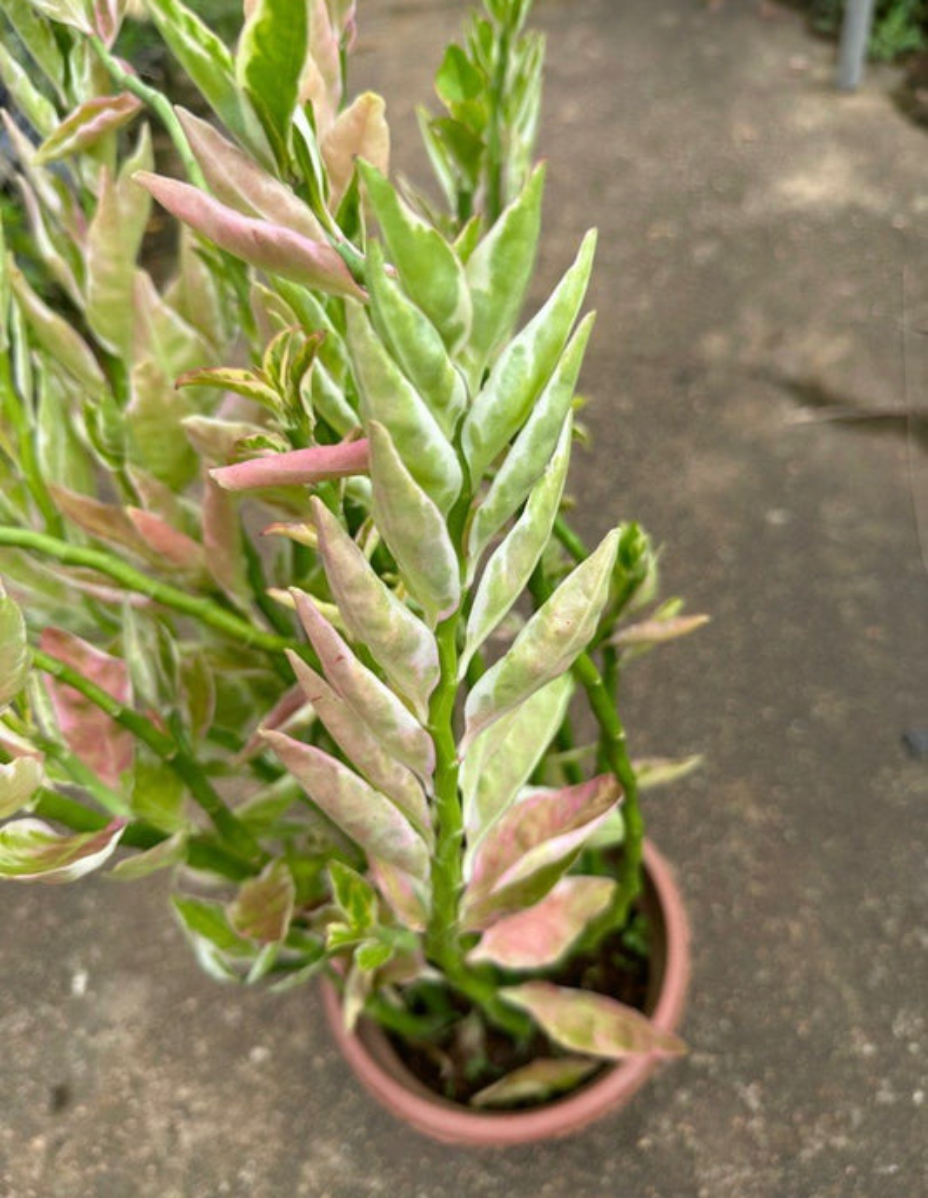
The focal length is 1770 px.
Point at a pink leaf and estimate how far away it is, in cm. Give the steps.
Pixel: (255, 237)
Endpoints: (133, 176), (364, 293)
Apparent size = √((364 - 133)² + (293 - 176)²) = 259 px
Real size ≈ 7.4 cm
Distance = focal length · real size / apparent size = 1770 · 7.4 / 259 = 50.6 cm
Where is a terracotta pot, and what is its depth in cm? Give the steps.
Pixel: (556, 1111)
Endpoints: (396, 1115), (688, 972)
Apparent size = √((688 - 396)² + (1115 - 972)²) = 325 px
Real size ≈ 16.1 cm
Distance = focal length · real size / apparent size = 1770 · 16.1 / 325 = 87.7 cm
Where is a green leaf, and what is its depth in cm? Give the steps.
Pixel: (524, 368)
Endpoints: (470, 476), (594, 235)
Apparent size = √((594 - 470)² + (476 - 235)²) = 271 px
Real size ≈ 7.9 cm
Distance = focal length · real size / apparent size = 1770 · 7.9 / 271 = 51.6 cm
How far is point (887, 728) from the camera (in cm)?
115.2
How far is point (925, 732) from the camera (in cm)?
114.7
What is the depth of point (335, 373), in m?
0.647
